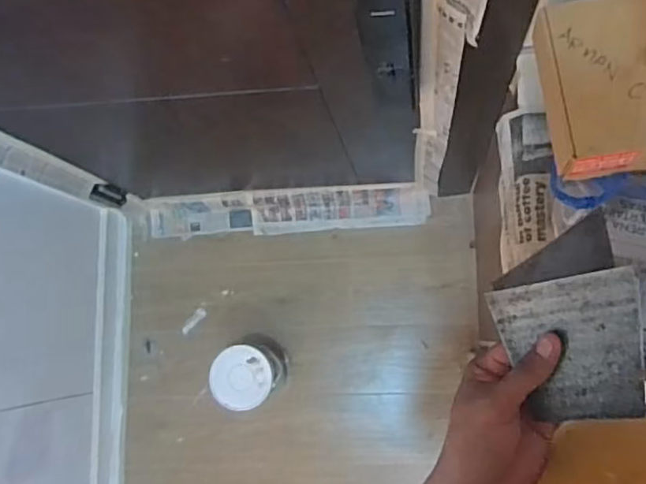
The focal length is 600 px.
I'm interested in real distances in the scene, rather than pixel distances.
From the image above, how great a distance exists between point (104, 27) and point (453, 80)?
0.79m

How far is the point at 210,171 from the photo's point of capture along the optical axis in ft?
6.37

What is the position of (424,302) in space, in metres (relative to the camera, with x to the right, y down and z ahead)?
(0.324, 0.192, 1.888)

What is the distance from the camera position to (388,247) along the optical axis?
1897 millimetres

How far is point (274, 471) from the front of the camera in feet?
6.04

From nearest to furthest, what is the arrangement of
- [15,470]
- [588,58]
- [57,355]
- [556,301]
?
[556,301] < [588,58] < [15,470] < [57,355]

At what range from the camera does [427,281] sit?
1.89 m

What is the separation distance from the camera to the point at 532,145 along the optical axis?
0.88 meters

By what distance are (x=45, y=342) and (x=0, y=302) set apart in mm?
221

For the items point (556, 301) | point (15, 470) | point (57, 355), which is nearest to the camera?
point (556, 301)

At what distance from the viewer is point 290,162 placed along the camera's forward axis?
1841 millimetres

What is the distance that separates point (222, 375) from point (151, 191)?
69.2 centimetres

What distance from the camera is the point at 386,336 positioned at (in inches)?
74.27

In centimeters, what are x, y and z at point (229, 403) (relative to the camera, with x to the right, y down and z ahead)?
(-25.4, 44.1, 164.7)

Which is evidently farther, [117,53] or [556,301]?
[117,53]

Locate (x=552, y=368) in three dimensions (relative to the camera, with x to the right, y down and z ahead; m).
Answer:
(0.161, 0.089, 0.410)

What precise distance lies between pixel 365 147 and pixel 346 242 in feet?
1.36

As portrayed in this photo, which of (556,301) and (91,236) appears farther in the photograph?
(91,236)

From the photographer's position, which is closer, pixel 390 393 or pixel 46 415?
pixel 46 415

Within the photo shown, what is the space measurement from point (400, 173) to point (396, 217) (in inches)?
9.71

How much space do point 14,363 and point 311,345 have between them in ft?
2.66

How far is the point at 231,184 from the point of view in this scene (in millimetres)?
1963

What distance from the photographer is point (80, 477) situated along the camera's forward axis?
1.77 metres
